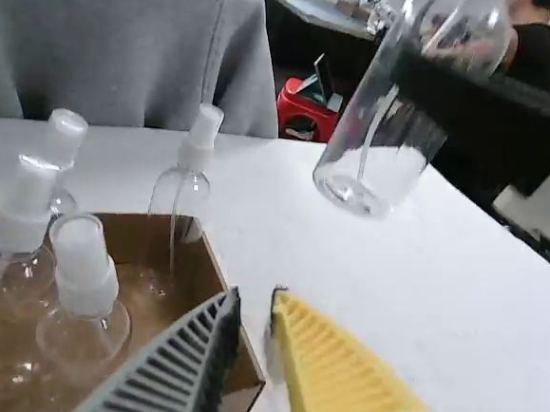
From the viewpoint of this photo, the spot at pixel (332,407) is 85 mm away.
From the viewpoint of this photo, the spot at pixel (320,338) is 105 mm away.
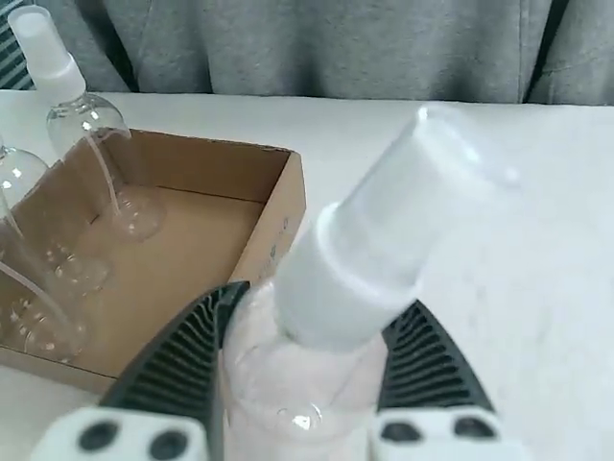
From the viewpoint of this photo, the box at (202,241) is 311 mm away.
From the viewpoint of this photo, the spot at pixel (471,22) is 342 mm away.
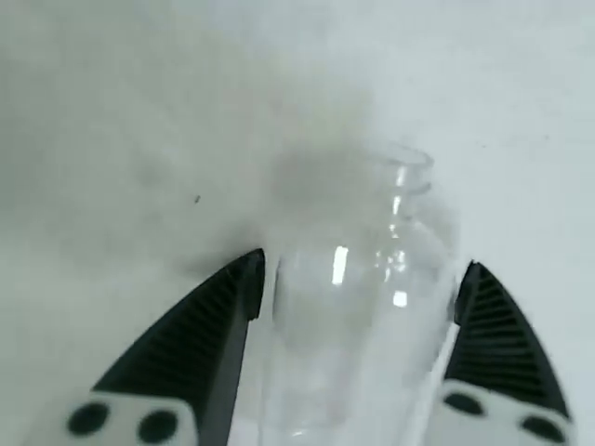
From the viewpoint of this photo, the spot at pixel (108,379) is 85 mm away.
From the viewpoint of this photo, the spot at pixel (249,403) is 166 mm away.
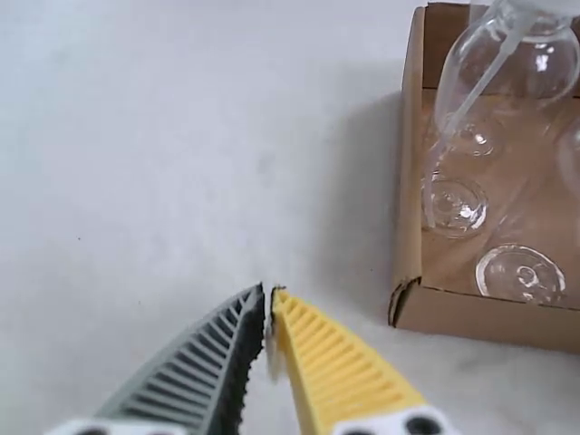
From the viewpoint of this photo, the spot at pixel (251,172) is 227 mm away.
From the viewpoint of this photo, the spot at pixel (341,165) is 223 mm away.
